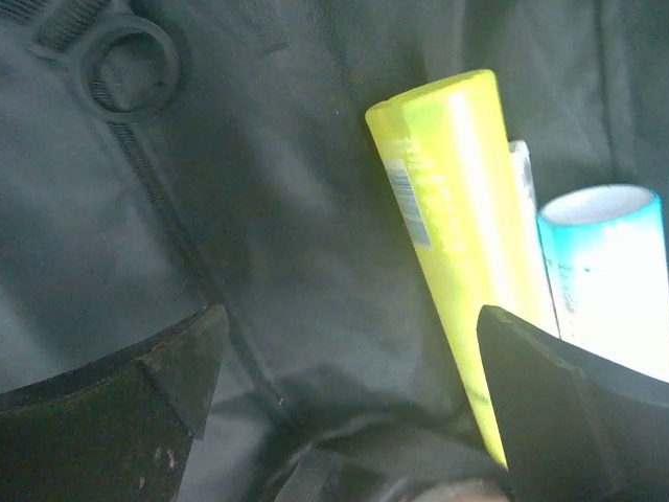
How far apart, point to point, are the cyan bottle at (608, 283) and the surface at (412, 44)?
~120 millimetres.
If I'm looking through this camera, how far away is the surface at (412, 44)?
~170 millimetres.
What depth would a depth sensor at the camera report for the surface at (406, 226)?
~186 millimetres.
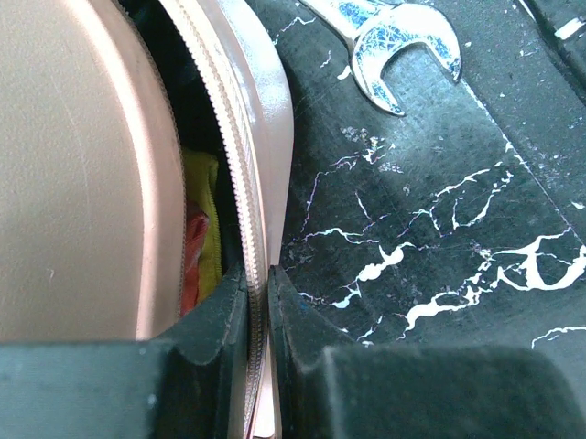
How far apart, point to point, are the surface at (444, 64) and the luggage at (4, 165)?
~180 millimetres.
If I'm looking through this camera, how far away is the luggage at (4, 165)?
~90 millimetres.
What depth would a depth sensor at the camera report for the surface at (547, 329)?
~198 millimetres.
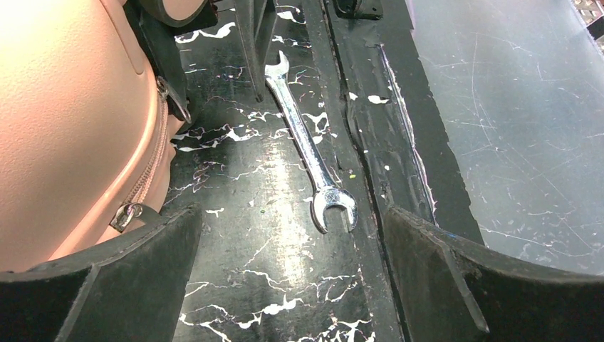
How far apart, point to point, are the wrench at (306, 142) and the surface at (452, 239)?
~242 millimetres.
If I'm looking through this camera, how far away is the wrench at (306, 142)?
~332 millimetres.
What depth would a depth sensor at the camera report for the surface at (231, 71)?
~345 millimetres.
